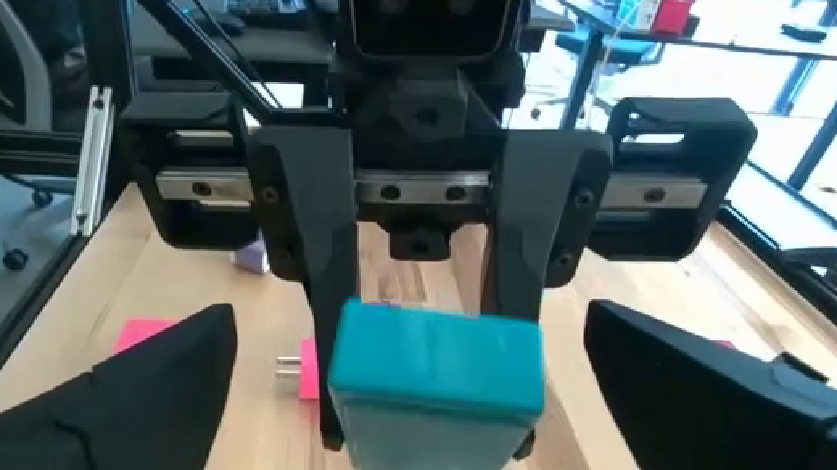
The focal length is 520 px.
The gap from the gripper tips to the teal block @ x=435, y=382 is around 0.024 m.
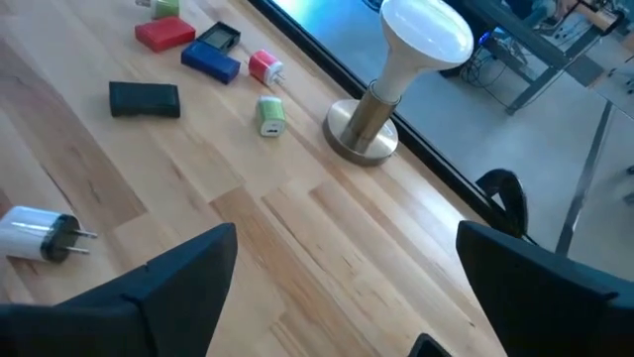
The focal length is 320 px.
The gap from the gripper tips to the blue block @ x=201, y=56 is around 0.357 m.
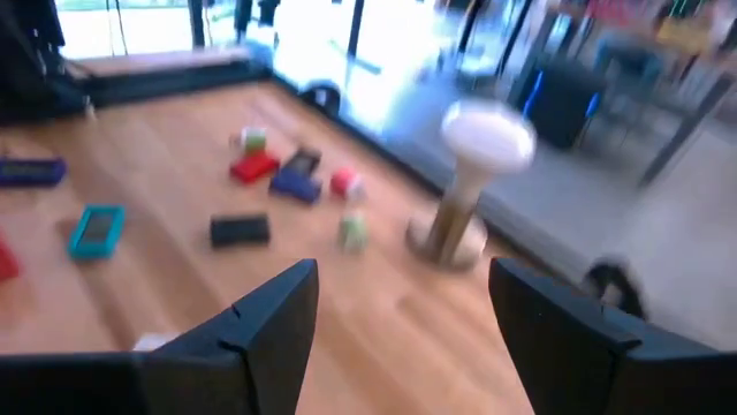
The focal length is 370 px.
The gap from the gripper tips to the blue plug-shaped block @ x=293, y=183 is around 0.403 m.
